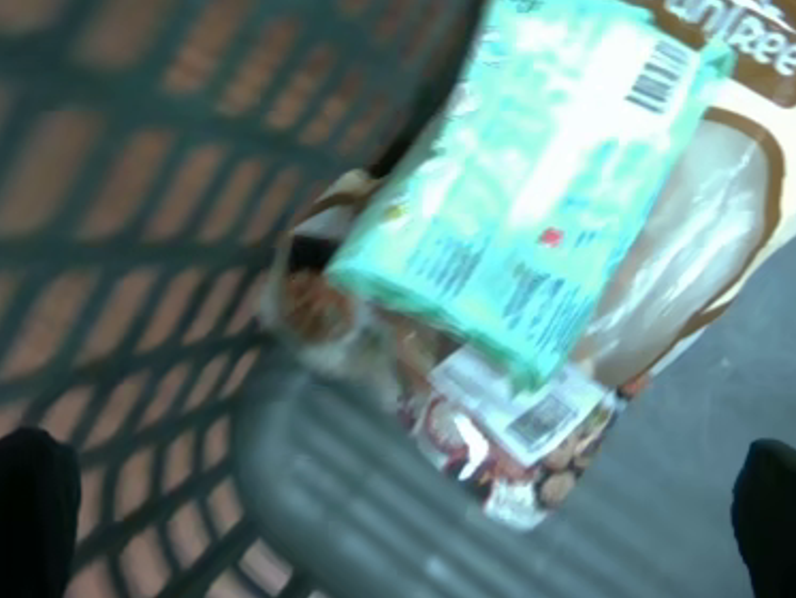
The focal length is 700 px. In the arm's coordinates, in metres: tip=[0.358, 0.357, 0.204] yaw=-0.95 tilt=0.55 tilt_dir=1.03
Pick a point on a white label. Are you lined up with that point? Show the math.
White label: pixel (532, 417)
Where the gripper would land: (484, 355)
Gap right in the image ≈ 0.013 m
Gap up in the image ≈ -0.025 m
Image right, in the arm's axes = (cos(yaw), sin(yaw)) = (cos(-0.95), sin(-0.95)) = (0.582, -0.813)
Image up, in the arm's axes = (-sin(yaw), cos(yaw)) = (0.813, 0.582)
Move = gap right × image right + gap up × image up = 0.013 × (0.582, -0.813) + (-0.025) × (0.813, 0.582) = (-0.013, -0.025) m
New position = tip + move = (0.358, 0.357) + (-0.013, -0.025) = (0.345, 0.332) m
Distance to move = √((-0.013)² + (-0.025)²) = 0.028 m
Lined up (within 0.02 m)? 0.028 ≥ 0.02, so no
